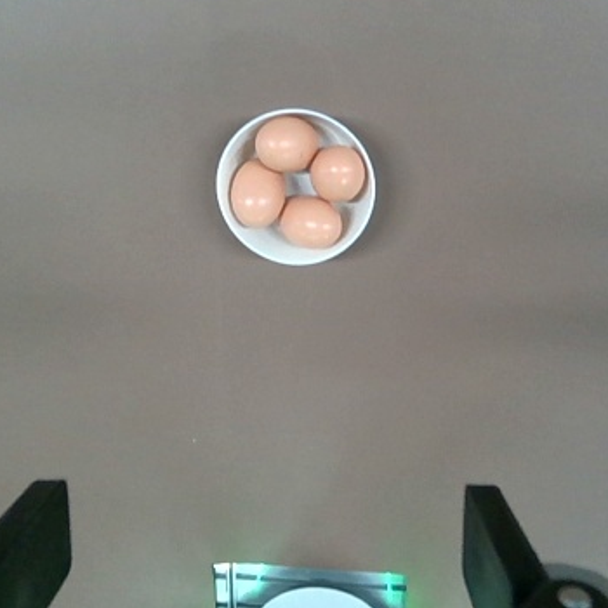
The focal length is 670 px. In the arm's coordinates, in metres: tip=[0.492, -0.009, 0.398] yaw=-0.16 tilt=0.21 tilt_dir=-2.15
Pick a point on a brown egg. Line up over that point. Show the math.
Brown egg: at (256, 186)
Going straight down, the gripper lands at: (337, 190)
Error right in the picture: about -0.061 m
Error up in the picture: about 0.002 m
Picture right, in the arm's axes = (cos(yaw), sin(yaw)) = (cos(-0.16), sin(-0.16)) = (0.987, -0.159)
Picture up, in the arm's axes = (-sin(yaw), cos(yaw)) = (0.159, 0.987)
Move = error right * picture right + error up * picture up = -0.061 * (0.987, -0.159) + 0.002 * (0.159, 0.987) = (-0.060, 0.012) m
New position = tip + move = (0.492, -0.009) + (-0.060, 0.012) = (0.432, 0.003) m
Distance to move = sqrt((-0.060)^2 + 0.012^2) = 0.061 m
Lined up already (within 0.02 m)? 0.061 >= 0.02, so no
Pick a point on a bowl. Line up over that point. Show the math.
Bowl: at (268, 244)
Going straight down, the gripper lands at: (337, 190)
Error right in the picture: about -0.054 m
Error up in the picture: about -0.045 m
Picture right, in the arm's axes = (cos(yaw), sin(yaw)) = (cos(-0.16), sin(-0.16)) = (0.987, -0.159)
Picture up, in the arm's axes = (-sin(yaw), cos(yaw)) = (0.159, 0.987)
Move = error right * picture right + error up * picture up = -0.054 * (0.987, -0.159) + (-0.045) * (0.159, 0.987) = (-0.060, -0.036) m
New position = tip + move = (0.492, -0.009) + (-0.060, -0.036) = (0.432, -0.045) m
Distance to move = sqrt((-0.060)^2 + (-0.036)^2) = 0.070 m
Lined up already (within 0.02 m)? 0.070 >= 0.02, so no
